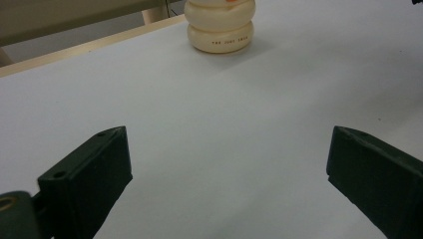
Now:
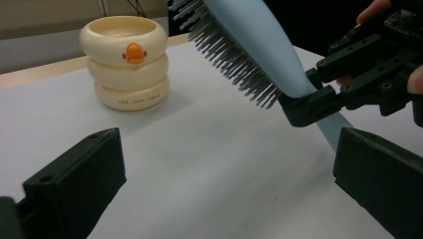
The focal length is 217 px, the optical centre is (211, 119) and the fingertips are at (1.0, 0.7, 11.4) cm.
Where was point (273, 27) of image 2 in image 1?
out of view
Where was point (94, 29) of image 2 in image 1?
out of view
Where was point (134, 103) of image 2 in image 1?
[226, 43]
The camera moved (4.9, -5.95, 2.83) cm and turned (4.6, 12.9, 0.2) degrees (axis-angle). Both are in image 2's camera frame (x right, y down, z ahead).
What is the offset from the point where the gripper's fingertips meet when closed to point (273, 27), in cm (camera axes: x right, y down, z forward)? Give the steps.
Same point in image 1: out of view, so can't triangulate
Estimated depth ~ 13.0 cm
Right of the camera = (x - centre x) * depth / focal length = (273 - 211) * 13.0 / 217 = 3.7 cm
Down from the camera = (y - centre y) * depth / focal length = (27 - 119) * 13.0 / 217 = -5.5 cm
From the fingertips = (right, down, depth) - fingertips = (3.7, -5.5, 13.0) - (1.0, 0.7, 11.4) = (2.7, -6.2, 1.6) cm
Between the fingers? no
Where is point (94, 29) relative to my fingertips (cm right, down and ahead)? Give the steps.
Same point in image 1: out of view, so can't triangulate
Estimated depth ~ 26.5 cm
Right of the camera ~ -14.5 cm
Down from the camera ~ -11.2 cm
From the fingertips = (right, down, depth) - fingertips = (-14.5, -11.2, 26.5) - (1.0, 0.7, 11.4) = (-15.5, -11.9, 15.1) cm
Between the fingers? no
